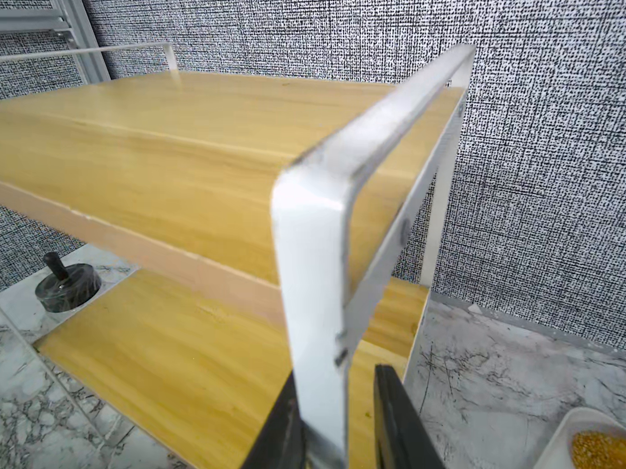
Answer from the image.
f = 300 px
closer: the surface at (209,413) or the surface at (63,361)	the surface at (209,413)
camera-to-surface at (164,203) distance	9.7 cm
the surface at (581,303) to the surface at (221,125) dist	51.7 cm
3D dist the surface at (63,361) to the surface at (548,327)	58.5 cm
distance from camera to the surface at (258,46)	48.3 cm
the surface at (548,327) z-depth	43.7 cm
